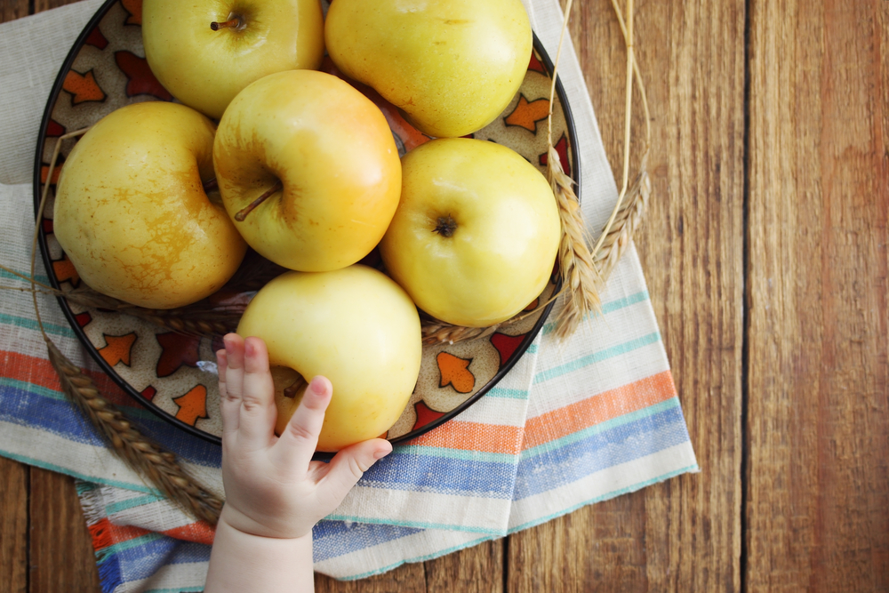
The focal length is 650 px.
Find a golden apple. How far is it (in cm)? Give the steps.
Location: (146, 208)
Endpoints: (121, 108), (169, 308)
Size in the image = √((169 − 121)² + (308 − 108)²) = 206 px
Actual size ≈ 8.0 cm
Distance from the camera = focal length × actual size ÷ size in the image = 650 × 8.0 ÷ 206 = 25.2 cm
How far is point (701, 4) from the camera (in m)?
0.343
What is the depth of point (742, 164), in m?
0.347
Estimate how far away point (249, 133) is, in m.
0.234
